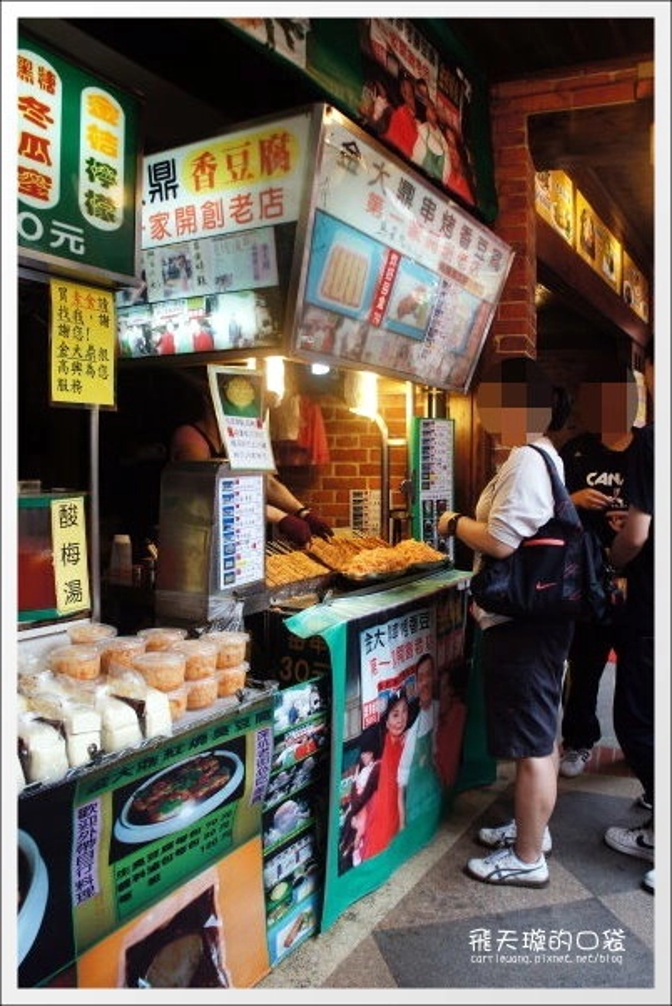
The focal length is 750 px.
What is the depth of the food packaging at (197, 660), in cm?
175.8
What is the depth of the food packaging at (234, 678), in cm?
186.0
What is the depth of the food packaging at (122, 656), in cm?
180.4
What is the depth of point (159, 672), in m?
1.80
